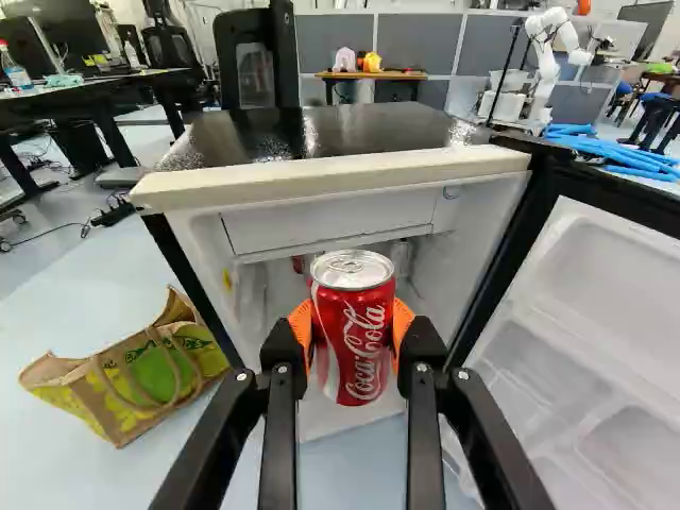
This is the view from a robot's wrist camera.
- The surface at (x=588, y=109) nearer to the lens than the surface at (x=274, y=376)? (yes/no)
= no
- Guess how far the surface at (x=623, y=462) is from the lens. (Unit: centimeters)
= 30.0
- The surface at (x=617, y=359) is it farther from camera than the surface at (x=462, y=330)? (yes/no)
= no
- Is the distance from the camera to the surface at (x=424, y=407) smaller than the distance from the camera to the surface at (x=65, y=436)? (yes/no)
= yes
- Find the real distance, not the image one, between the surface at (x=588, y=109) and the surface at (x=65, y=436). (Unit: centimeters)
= 462.0
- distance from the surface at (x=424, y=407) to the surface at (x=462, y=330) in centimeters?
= 46.6
